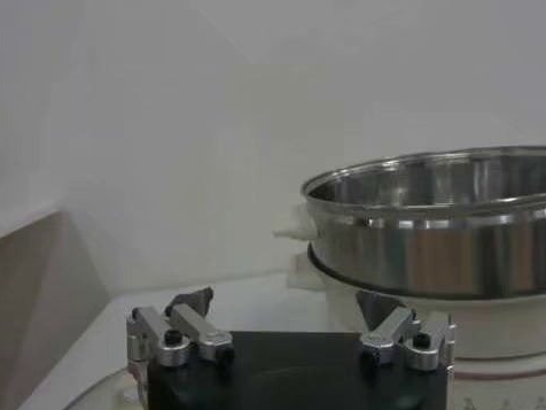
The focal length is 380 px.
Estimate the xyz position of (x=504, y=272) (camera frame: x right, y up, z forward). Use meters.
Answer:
(0.168, -0.049, 0.273)

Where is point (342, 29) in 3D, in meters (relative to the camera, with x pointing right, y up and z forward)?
(0.123, 0.310, 0.669)

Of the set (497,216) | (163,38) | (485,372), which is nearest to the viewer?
(497,216)

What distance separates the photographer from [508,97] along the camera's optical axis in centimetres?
70.2

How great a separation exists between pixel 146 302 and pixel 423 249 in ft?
1.876

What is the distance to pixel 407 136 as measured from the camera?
0.715 m

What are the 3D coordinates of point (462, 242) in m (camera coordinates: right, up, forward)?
(0.137, -0.027, 0.273)

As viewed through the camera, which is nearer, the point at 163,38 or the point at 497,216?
the point at 497,216

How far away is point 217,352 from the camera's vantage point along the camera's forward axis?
149mm

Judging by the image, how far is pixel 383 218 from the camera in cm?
29.6

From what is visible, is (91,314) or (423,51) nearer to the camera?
(423,51)

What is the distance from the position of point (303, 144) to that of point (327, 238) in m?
0.385

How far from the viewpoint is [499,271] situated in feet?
0.898

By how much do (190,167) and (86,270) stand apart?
0.295 m

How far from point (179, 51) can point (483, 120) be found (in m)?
0.574

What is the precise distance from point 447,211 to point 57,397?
52.0 centimetres

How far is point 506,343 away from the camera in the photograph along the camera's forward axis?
0.294m

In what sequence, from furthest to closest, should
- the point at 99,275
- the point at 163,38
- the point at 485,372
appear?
1. the point at 99,275
2. the point at 163,38
3. the point at 485,372

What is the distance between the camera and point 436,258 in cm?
28.4

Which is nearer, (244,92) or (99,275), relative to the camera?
(244,92)

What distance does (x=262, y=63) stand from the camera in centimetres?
67.8

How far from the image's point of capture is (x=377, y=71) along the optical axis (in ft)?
2.254

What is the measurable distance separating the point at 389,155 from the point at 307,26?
27.7cm
